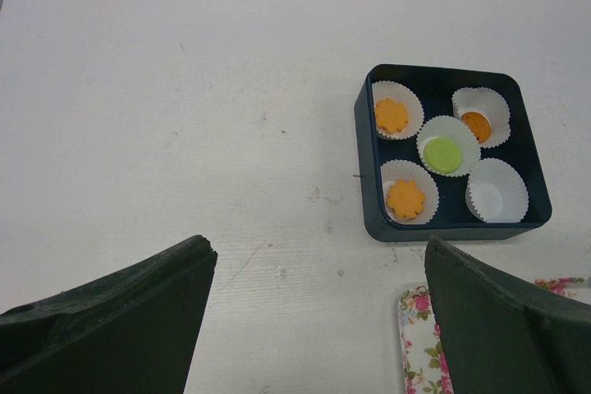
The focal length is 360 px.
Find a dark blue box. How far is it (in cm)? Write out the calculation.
Pixel: (432, 82)
Endpoints: (359, 154), (536, 149)
Span in the image = √((536 − 359)² + (154 − 149)²) = 177 px
Real span ≈ 19.6 cm
Depth = focal length × real span / span in the image = 360 × 19.6 / 177 = 39.9 cm
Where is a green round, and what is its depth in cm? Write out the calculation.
Pixel: (442, 151)
Endpoints: (423, 155), (461, 155)
Span in the image = 461 − 423 = 38 px
Real span ≈ 4.6 cm
Depth = focal length × real span / span in the image = 360 × 4.6 / 38 = 43.6 cm
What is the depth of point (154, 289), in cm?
9.9
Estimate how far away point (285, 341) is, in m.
0.33
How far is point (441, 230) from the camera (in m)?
0.34
